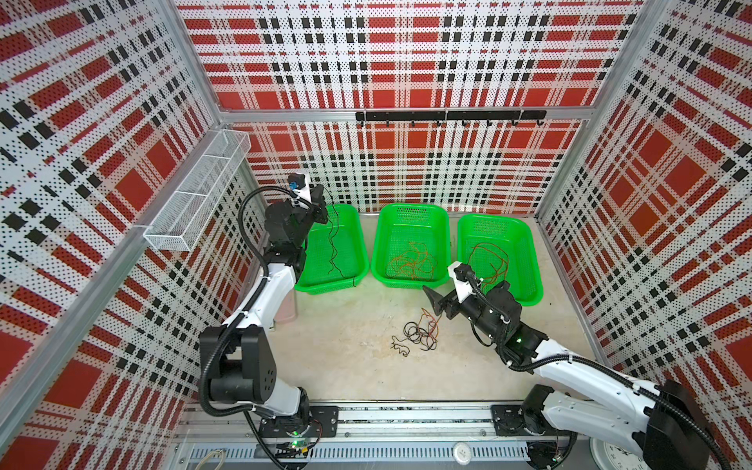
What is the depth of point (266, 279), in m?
0.55
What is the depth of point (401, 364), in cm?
85.2
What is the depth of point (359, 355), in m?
0.87
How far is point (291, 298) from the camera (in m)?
0.95
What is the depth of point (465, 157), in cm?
107.3
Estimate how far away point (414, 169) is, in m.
1.12
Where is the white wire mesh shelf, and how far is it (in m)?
(205, 182), 0.798 m
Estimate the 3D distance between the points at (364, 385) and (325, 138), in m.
0.81
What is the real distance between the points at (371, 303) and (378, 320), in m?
0.07
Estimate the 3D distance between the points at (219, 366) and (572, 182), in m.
1.20
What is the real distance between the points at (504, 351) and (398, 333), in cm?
39.2
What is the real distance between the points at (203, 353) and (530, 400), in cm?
67.6
